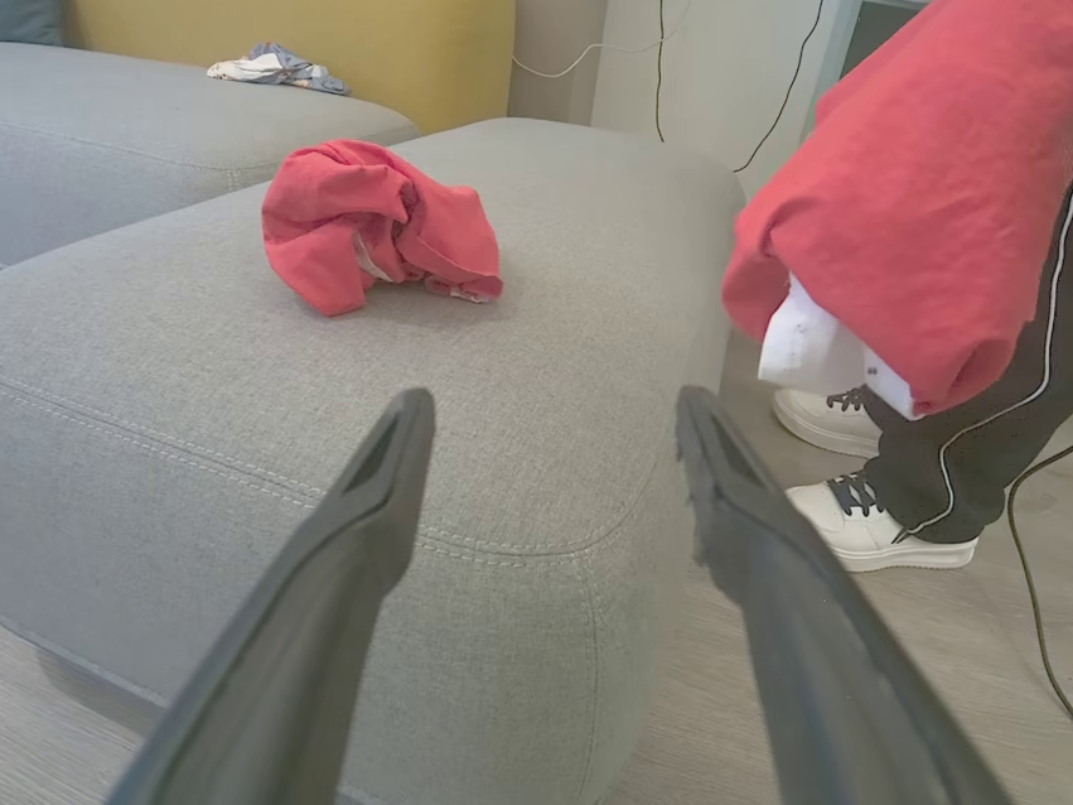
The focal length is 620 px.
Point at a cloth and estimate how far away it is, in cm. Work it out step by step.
Position in the image: (366, 226)
Edge pixels: (264, 234), (484, 214)
Size in pixels = √((484 − 264)² + (234 − 214)²) = 221 px
Real size ≈ 14.2 cm
Depth = focal length × real size / size in pixels = 620 × 14.2 / 221 = 39.8 cm
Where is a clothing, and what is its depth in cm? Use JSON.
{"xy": [955, 456], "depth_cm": 70.2}
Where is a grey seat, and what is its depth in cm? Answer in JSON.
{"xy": [130, 403], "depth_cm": 34.6}
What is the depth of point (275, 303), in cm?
41.5
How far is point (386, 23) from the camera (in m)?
1.197
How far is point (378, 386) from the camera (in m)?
0.362
